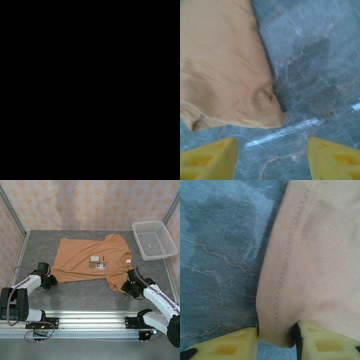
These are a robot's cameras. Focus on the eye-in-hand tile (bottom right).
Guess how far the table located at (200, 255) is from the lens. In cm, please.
7.4 centimetres.
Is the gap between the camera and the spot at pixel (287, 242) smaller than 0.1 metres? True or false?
True.
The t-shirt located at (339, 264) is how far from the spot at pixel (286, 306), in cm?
4.4 centimetres.
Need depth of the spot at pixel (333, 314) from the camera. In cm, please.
10.5 centimetres.
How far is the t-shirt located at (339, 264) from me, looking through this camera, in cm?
9.8 centimetres.
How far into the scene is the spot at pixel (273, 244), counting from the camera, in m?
0.081 metres.
